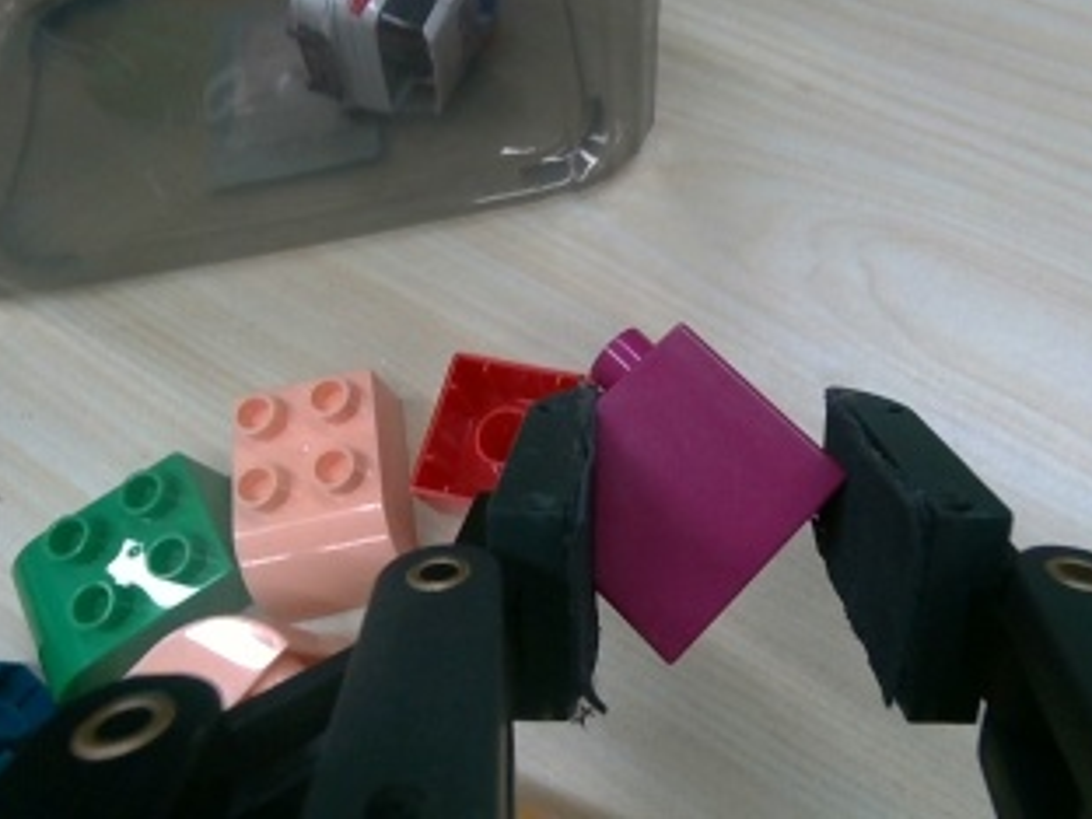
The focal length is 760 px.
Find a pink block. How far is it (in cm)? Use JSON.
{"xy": [323, 519], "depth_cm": 15.5}
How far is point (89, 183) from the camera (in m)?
0.22
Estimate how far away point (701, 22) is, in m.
0.23
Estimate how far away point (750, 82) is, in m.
0.22
